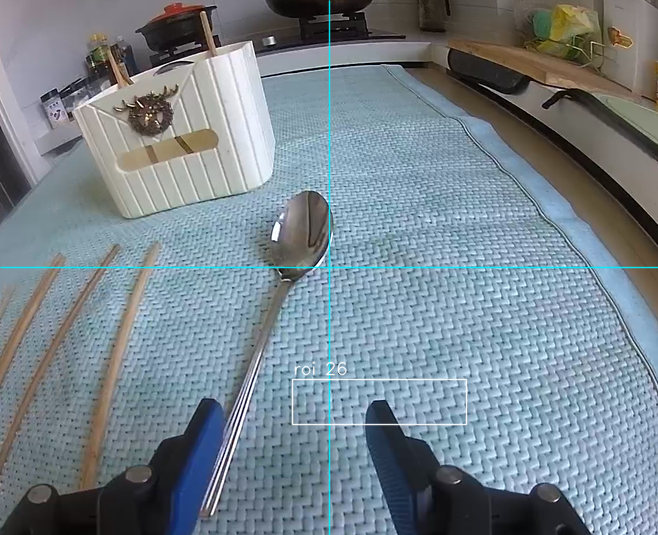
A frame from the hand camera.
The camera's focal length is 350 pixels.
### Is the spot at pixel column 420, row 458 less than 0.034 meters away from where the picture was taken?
No.

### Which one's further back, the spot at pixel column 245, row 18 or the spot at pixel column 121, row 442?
The spot at pixel column 245, row 18.

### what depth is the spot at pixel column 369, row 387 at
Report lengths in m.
About 0.153 meters.

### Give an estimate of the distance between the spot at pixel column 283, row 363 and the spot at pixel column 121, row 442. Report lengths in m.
About 0.094 meters.

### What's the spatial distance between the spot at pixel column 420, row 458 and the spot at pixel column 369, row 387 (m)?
About 0.076 meters.

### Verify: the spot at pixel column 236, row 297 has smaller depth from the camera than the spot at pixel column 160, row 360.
No.

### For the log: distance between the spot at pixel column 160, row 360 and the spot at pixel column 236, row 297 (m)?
About 0.059 meters.

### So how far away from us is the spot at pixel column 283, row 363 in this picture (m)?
About 0.168 meters.

